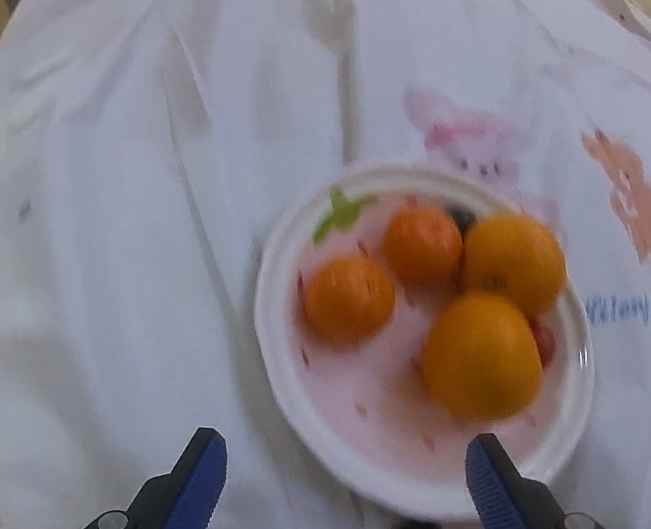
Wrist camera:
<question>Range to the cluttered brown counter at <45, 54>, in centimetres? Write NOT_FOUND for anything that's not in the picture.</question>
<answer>NOT_FOUND</answer>
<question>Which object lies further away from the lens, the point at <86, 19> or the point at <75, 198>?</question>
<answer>the point at <86, 19></answer>
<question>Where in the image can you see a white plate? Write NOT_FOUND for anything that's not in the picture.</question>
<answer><398, 479></answer>
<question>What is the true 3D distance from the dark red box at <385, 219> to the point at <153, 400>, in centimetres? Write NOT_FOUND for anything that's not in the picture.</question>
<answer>NOT_FOUND</answer>
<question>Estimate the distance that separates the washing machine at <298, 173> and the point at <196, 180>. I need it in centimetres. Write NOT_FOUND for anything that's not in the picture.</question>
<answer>NOT_FOUND</answer>
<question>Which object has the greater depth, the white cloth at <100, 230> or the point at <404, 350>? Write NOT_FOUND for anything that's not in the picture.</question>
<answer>the point at <404, 350></answer>
